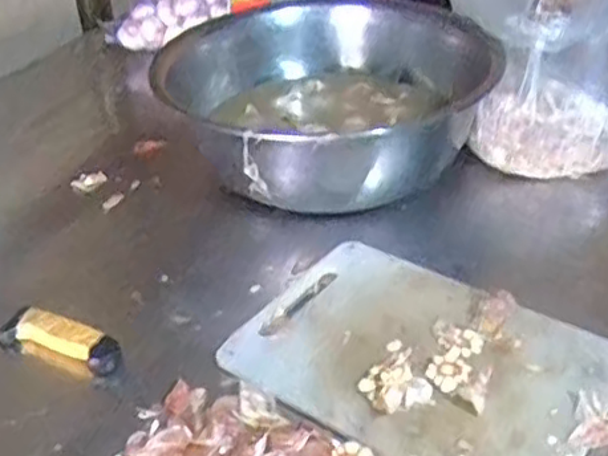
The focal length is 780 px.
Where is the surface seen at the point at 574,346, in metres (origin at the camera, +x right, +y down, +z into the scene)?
(0.261, 0.115, 0.758)

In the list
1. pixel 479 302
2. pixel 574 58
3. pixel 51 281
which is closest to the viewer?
pixel 479 302

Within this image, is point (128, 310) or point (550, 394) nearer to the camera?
point (550, 394)

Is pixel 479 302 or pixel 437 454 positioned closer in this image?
pixel 437 454

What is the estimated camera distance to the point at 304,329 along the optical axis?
797 millimetres

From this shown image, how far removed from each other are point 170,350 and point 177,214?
9.26 inches

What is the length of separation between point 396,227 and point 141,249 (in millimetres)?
311

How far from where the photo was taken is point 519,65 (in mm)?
994

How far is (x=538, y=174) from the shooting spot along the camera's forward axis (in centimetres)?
101.6

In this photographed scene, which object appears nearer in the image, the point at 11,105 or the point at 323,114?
the point at 323,114

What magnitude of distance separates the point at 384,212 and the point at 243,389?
316 mm

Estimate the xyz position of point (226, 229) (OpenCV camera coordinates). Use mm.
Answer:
(-96, 2, 972)

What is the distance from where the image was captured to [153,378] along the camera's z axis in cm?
78.6

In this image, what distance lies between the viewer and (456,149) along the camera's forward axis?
1.00m

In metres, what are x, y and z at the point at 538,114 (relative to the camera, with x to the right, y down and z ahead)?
(0.297, -0.144, 0.987)

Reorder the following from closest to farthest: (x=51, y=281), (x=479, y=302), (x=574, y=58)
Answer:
1. (x=479, y=302)
2. (x=51, y=281)
3. (x=574, y=58)

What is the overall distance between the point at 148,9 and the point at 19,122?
0.32m

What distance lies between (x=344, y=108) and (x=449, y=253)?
27.4 cm

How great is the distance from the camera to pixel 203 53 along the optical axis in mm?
1031

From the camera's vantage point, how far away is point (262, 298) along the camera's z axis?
879 mm

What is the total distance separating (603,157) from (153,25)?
0.79 metres

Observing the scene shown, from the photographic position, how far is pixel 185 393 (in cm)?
74.6

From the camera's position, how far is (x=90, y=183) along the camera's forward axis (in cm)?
105.3
